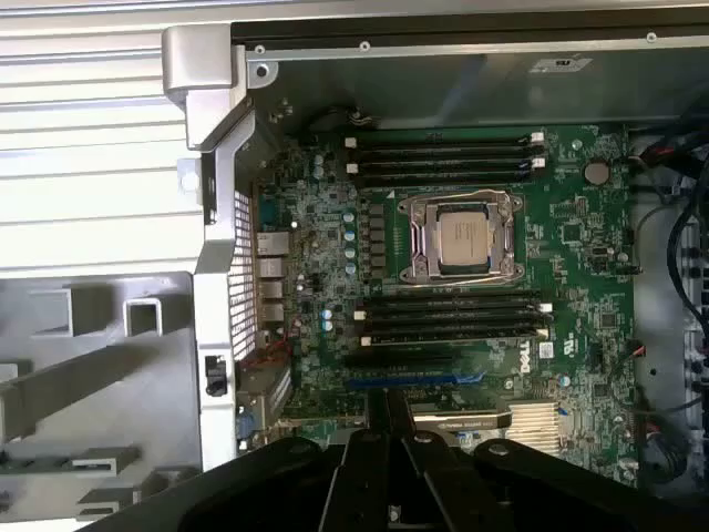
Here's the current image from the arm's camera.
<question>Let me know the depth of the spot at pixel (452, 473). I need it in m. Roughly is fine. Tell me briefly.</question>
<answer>I'd estimate 0.09m.</answer>
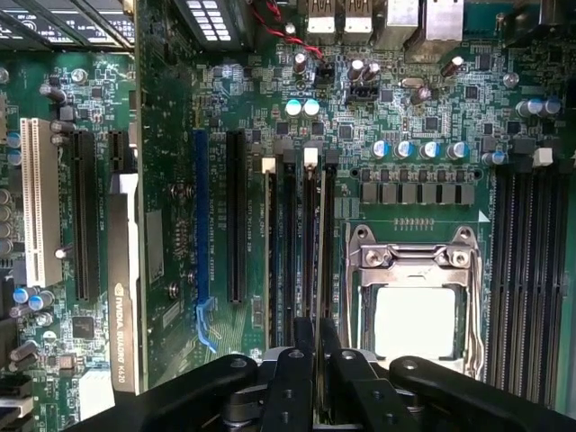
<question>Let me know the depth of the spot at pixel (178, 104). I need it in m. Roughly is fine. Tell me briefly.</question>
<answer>I'd estimate 0.15m.</answer>
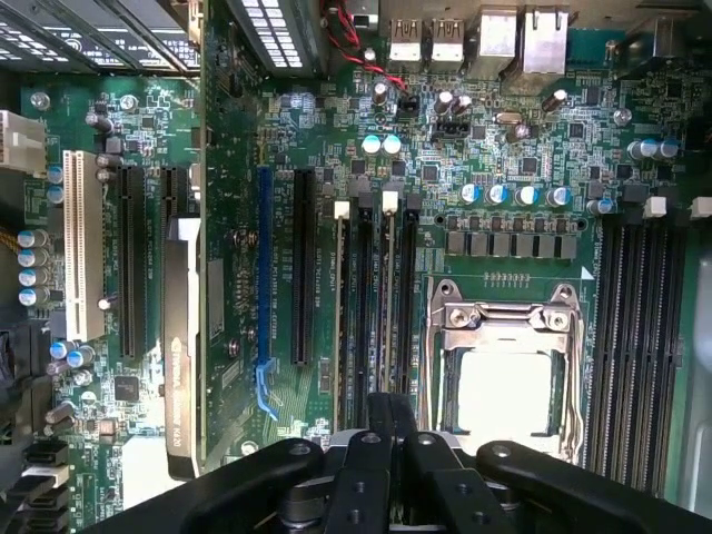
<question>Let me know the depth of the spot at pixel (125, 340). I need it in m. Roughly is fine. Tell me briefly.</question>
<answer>I'd estimate 0.20m.</answer>
